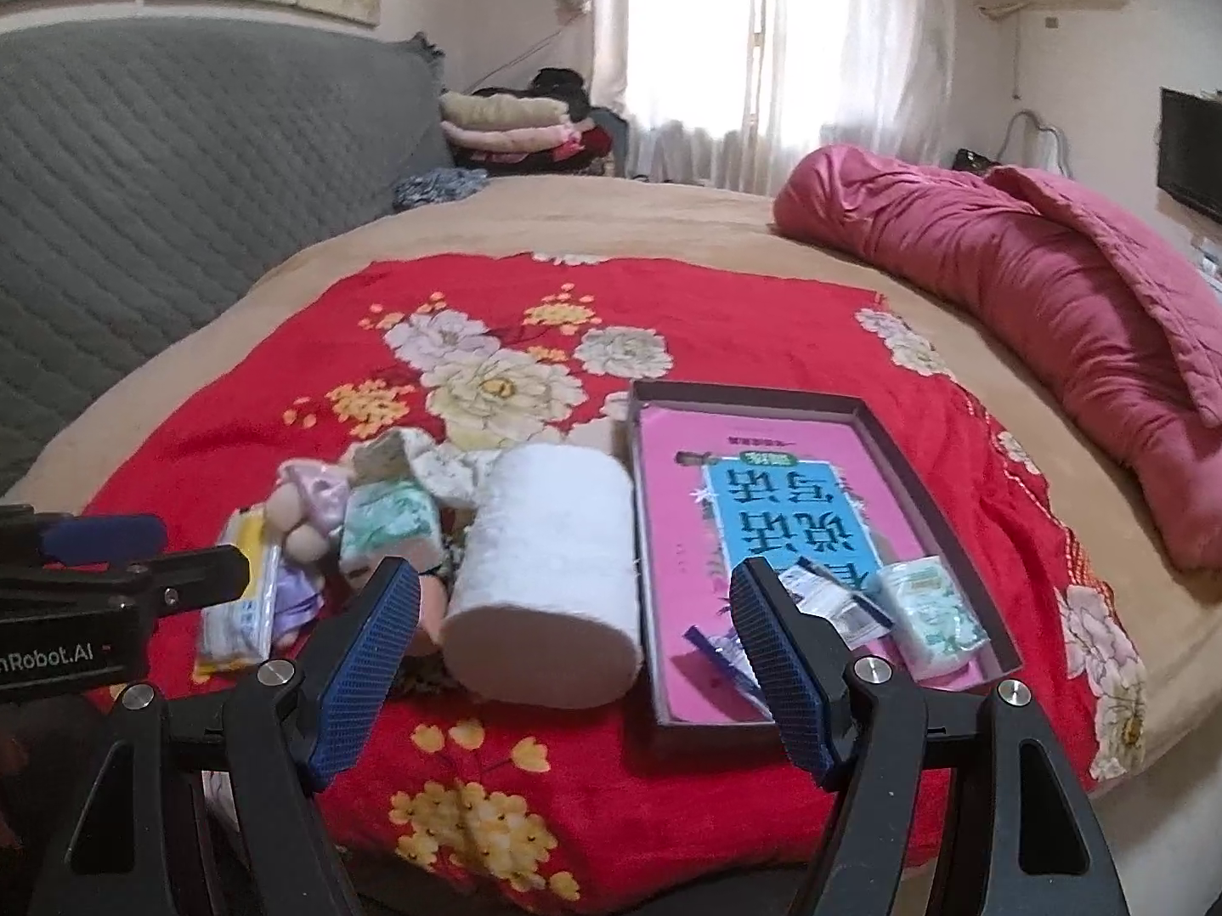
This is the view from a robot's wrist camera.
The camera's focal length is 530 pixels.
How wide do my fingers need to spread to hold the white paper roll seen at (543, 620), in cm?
Best guess: 8.4 centimeters.

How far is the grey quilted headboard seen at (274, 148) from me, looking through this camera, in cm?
About 85.0 centimeters.

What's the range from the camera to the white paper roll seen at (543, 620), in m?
Looks like 0.206 meters.

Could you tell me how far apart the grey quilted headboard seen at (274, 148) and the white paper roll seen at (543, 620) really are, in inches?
43.9 inches

